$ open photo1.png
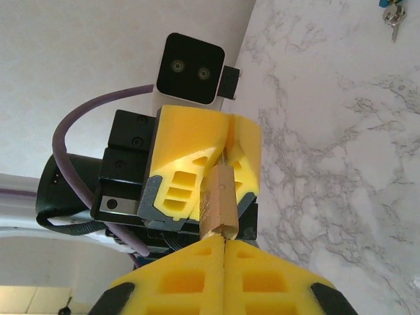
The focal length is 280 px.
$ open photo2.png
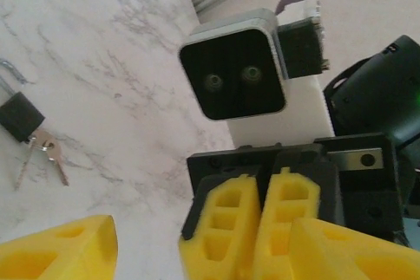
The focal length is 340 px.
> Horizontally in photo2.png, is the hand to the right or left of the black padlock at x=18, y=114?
right
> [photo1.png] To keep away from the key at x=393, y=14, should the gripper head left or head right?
left
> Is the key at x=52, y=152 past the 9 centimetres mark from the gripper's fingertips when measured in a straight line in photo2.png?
yes
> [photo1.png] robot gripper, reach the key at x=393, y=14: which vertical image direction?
up
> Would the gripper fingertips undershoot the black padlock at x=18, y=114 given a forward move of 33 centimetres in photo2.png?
no
